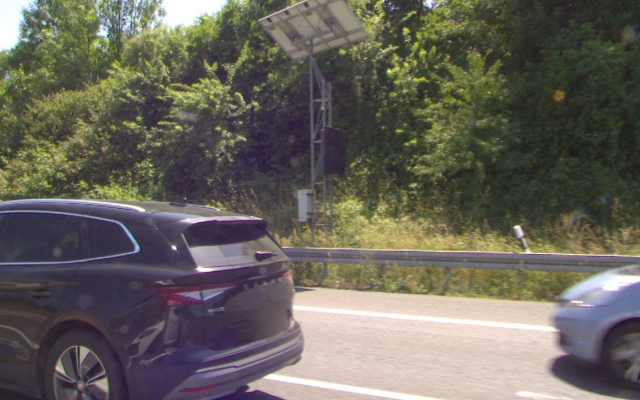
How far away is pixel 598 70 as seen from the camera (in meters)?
15.6

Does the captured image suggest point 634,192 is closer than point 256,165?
Yes

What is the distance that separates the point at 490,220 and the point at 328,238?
4.23m

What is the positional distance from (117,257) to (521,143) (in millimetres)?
12141

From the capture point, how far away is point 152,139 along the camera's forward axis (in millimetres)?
21717

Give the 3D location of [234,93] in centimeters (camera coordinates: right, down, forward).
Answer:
(-308, -366, 2149)

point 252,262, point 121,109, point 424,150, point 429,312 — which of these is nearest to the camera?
point 252,262

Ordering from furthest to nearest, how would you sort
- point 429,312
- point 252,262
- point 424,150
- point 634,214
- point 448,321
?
point 424,150, point 634,214, point 429,312, point 448,321, point 252,262

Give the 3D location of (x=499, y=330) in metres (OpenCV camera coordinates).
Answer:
(2.34, 1.66, 8.33)

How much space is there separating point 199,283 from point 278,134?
1693cm

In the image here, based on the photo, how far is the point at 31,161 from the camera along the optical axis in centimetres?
2452

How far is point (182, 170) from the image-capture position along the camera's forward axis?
20545 millimetres

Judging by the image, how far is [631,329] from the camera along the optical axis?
556cm

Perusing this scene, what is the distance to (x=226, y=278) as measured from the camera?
3.82m

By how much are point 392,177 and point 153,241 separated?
49.9ft

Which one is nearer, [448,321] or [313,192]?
[448,321]

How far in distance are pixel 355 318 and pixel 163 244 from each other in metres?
5.55

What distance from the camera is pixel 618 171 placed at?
613 inches

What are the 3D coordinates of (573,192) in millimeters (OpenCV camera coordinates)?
(6046, -156, 15541)

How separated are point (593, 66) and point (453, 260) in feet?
22.6

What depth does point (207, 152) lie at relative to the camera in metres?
19.3

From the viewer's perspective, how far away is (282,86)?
2017 cm

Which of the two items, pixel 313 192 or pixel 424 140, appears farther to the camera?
pixel 424 140
